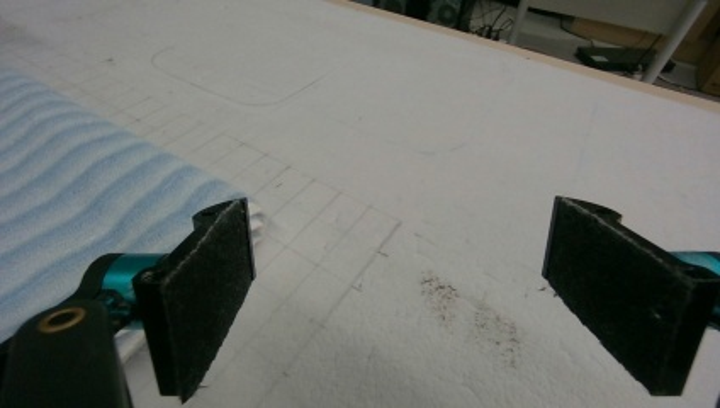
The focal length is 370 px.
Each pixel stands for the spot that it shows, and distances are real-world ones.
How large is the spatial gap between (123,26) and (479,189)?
0.380 m

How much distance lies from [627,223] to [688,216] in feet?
0.132

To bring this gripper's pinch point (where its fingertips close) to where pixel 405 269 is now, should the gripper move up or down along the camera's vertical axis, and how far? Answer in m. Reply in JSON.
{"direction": "down", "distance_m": 0.025}

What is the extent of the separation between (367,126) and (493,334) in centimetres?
16.0

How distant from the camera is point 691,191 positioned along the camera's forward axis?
0.750 feet

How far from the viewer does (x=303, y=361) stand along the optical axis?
5.71 inches

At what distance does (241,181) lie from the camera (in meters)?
0.216

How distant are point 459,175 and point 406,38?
8.42 inches

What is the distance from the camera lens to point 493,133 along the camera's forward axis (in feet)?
0.865

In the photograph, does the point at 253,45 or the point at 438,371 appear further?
the point at 253,45

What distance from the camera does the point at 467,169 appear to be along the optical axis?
0.234m

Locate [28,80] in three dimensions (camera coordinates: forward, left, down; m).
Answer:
(0.283, 0.255, -0.095)

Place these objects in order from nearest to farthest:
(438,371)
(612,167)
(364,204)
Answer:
(438,371) → (364,204) → (612,167)

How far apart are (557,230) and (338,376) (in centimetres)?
9.6

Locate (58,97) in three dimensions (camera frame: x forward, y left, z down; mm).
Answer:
(268, 220, -77)

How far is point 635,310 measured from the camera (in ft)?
0.227

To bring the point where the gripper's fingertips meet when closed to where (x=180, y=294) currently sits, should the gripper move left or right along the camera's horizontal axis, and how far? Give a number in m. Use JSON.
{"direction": "left", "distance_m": 0.042}

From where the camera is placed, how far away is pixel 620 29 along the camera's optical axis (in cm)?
196.9

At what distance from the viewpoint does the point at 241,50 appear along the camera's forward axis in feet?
1.115

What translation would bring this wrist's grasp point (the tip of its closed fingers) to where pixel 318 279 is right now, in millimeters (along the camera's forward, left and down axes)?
(59, 28, 29)

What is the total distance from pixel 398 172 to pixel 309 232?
0.070 m

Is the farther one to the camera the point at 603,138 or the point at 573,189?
the point at 603,138

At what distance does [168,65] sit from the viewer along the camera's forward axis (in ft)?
1.023

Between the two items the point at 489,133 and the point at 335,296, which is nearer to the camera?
the point at 335,296

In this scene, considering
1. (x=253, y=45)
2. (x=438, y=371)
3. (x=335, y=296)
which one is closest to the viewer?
(x=438, y=371)

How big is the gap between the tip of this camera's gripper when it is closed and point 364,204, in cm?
9.5

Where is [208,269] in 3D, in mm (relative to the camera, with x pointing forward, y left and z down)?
(79, 32, 14)
